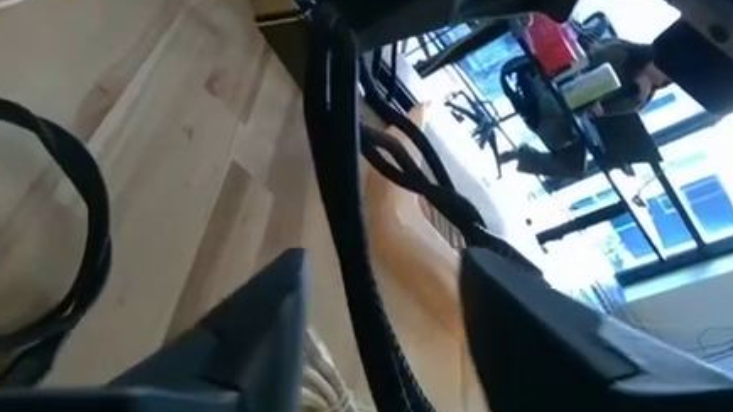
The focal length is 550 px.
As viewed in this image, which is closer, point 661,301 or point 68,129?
point 68,129

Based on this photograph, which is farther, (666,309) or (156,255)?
(666,309)

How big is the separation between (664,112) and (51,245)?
4.55 m

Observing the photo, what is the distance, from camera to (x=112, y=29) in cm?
34.4

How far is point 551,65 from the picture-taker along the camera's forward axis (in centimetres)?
233.8

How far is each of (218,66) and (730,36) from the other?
351mm

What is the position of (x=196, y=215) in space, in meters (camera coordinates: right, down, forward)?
(-0.109, 0.006, 0.345)

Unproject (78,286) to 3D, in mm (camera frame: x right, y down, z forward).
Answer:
(-136, 38, 254)

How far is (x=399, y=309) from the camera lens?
19.71 inches

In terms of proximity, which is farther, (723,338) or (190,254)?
(723,338)

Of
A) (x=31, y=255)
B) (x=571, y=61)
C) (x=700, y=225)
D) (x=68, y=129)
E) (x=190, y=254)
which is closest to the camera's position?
(x=31, y=255)

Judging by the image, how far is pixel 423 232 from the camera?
474mm

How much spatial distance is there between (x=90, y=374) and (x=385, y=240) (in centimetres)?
27.8

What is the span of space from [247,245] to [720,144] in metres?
4.61

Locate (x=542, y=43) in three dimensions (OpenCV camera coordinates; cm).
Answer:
(75.0, -69.8, 232.9)

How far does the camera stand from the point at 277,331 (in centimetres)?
7.6

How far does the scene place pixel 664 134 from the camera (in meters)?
4.17

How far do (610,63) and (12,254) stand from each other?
2.69m

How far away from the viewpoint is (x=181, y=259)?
322mm

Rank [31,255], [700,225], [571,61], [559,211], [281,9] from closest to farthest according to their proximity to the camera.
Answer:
1. [31,255]
2. [281,9]
3. [571,61]
4. [559,211]
5. [700,225]

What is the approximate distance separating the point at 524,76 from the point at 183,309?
3073mm

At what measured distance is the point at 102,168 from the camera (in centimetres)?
30.0

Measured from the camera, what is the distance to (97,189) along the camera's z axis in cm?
26.8
